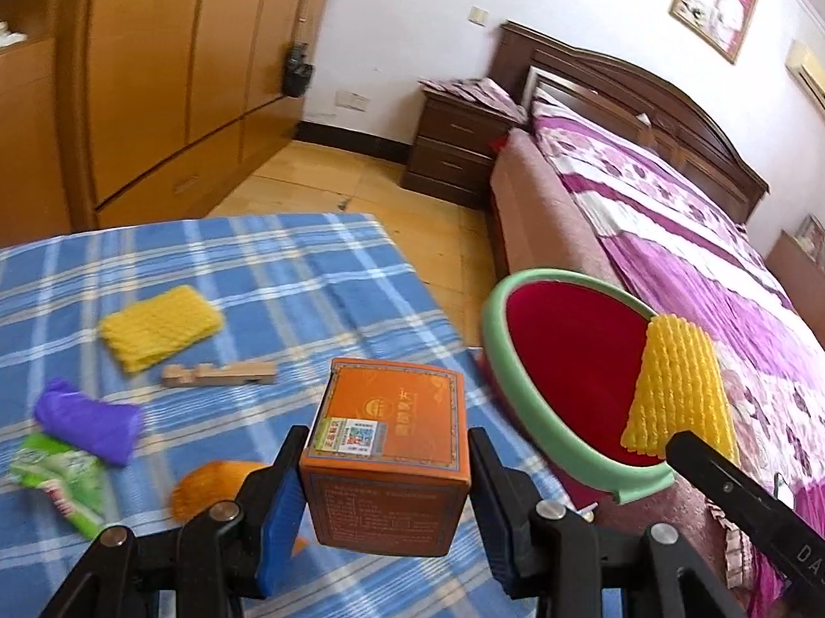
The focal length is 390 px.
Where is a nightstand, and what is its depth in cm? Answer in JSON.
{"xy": [453, 156], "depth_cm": 170.0}
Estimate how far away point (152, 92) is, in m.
0.671
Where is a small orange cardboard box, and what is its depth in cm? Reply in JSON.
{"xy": [385, 459], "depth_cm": 9.5}
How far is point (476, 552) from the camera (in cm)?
20.1
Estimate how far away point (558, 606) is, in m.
0.049
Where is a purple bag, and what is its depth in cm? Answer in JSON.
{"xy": [97, 427], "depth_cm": 17.0}
